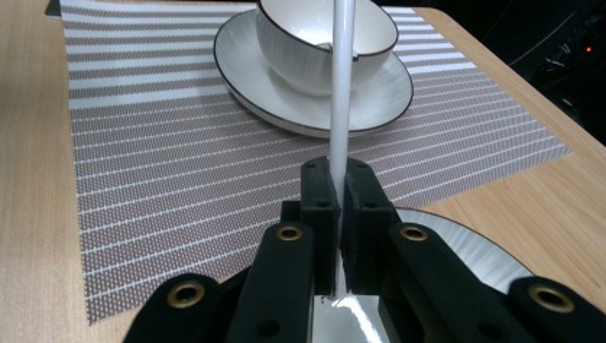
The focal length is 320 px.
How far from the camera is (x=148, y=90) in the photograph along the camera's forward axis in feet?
0.821

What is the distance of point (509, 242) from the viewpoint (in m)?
0.241

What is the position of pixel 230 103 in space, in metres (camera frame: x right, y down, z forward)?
(-0.060, -0.057, 0.263)

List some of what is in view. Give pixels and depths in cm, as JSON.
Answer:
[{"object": "white spoon handle", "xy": [342, 84], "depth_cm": 8.4}]

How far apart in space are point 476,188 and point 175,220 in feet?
0.786

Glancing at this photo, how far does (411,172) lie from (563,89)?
1826 millimetres

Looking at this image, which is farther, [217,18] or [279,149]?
[217,18]

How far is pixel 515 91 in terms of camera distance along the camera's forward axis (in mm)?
396

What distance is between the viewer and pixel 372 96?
0.976 ft

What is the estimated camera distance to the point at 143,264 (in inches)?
6.73

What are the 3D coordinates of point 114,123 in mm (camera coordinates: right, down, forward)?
(-135, -34, 223)

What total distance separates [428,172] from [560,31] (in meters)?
1.232

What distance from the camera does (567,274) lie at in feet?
0.772

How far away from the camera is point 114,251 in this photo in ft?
0.562

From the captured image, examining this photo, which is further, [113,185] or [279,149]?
[279,149]

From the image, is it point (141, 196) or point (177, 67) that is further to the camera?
point (177, 67)

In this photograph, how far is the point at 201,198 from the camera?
20.3 cm

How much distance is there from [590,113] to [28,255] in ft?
6.469
